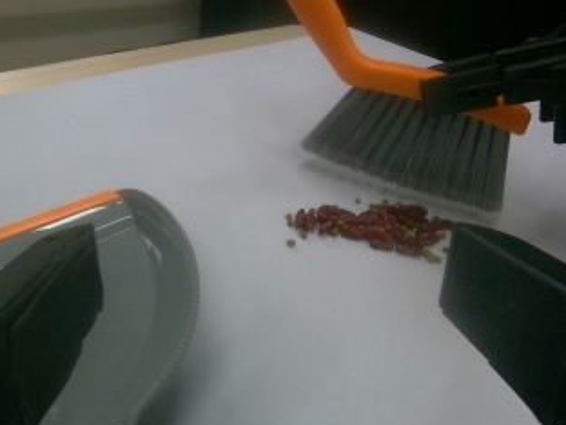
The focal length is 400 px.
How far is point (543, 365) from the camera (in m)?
0.066
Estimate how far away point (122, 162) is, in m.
0.291
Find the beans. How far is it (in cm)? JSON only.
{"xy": [374, 222], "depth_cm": 26.2}
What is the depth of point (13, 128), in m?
0.310
